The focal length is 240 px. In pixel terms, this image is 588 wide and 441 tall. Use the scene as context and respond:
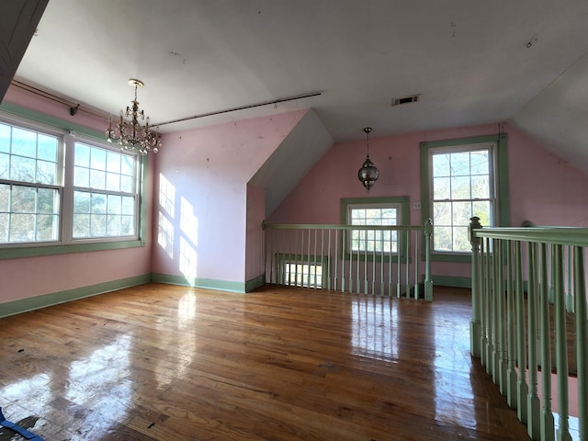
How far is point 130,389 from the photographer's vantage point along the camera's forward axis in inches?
58.1

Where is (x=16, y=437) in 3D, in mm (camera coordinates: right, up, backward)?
(-1321, -1033, -1124)

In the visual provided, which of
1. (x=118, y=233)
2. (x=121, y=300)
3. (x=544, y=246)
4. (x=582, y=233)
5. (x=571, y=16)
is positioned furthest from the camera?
(x=118, y=233)

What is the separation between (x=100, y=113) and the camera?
132 inches

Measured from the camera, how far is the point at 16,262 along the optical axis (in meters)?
2.65

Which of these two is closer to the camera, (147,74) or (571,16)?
(571,16)

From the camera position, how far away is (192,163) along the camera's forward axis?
3.90 meters

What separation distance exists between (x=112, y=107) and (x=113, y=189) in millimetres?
1182

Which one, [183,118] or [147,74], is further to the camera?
[183,118]

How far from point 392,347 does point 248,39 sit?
9.46 feet

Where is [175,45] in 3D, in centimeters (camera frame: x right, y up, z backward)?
(-103, 153, -207)

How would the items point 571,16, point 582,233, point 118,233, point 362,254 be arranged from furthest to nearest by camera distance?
1. point 362,254
2. point 118,233
3. point 571,16
4. point 582,233

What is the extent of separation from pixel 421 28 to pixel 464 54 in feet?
2.07

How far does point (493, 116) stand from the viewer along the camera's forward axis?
140 inches

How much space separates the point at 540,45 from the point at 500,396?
9.27 ft

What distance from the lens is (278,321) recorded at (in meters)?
2.53

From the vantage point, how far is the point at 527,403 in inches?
46.0

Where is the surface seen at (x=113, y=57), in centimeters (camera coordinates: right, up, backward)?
(-169, 153, -222)

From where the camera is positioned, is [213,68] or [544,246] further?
[213,68]

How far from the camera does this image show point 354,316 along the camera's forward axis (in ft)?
8.70

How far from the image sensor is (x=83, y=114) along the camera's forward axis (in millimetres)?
3234

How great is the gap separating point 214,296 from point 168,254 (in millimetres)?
1321

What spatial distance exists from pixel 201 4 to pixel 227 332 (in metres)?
2.68
